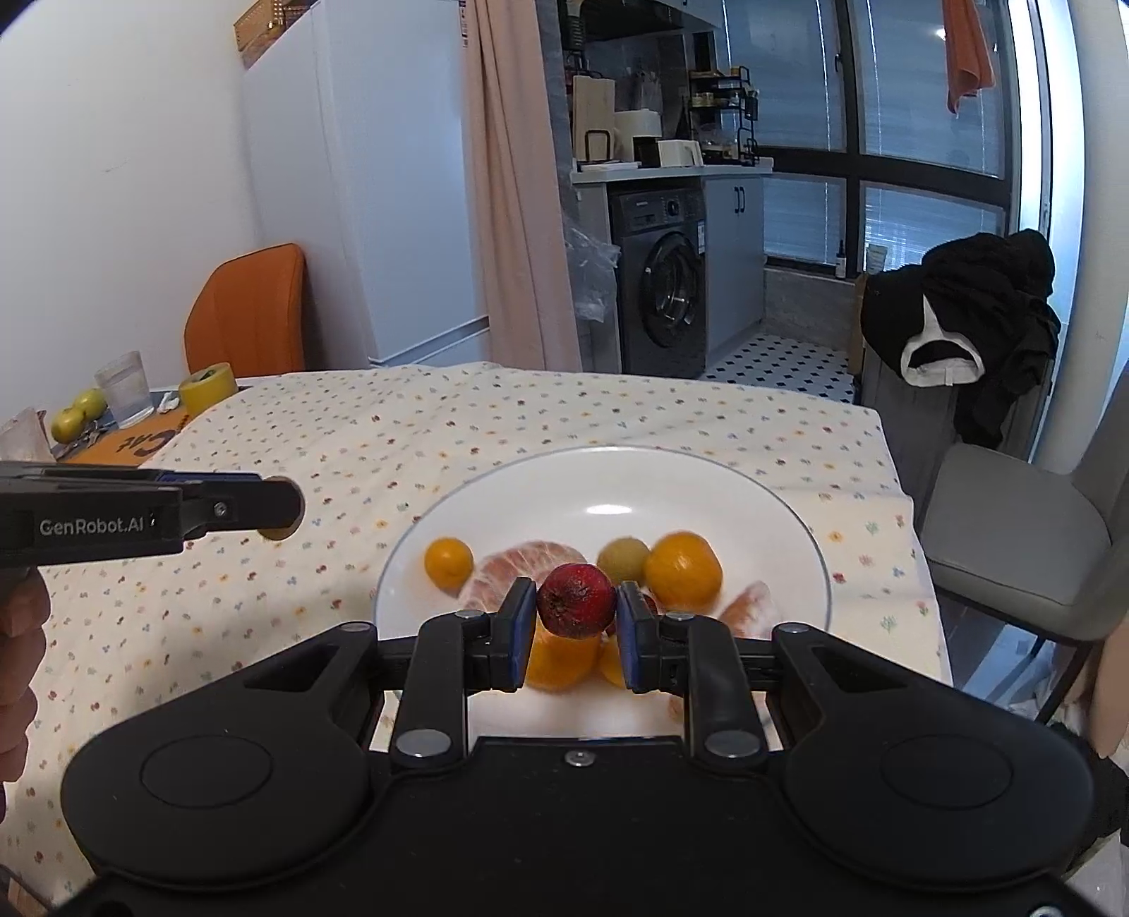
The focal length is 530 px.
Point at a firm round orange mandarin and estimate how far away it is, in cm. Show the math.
Pixel: (684, 571)
Endpoints: (645, 572), (722, 572)
Size in the image = 722 - 645 = 77 px
Actual size ≈ 3.5 cm
Distance = focal length × actual size / size in the image = 530 × 3.5 / 77 = 24.1 cm
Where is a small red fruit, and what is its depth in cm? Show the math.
Pixel: (574, 597)
Endpoints: (575, 563), (575, 638)
Size in the image = 638 - 563 = 75 px
Actual size ≈ 2.0 cm
Distance = focal length × actual size / size in the image = 530 × 2.0 / 75 = 14.1 cm
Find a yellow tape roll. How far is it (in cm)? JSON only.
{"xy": [213, 383], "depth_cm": 53.0}
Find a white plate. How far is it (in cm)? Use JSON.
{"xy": [582, 498], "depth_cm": 30.3}
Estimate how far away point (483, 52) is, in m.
0.937
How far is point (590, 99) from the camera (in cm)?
136.8
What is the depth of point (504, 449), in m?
0.400
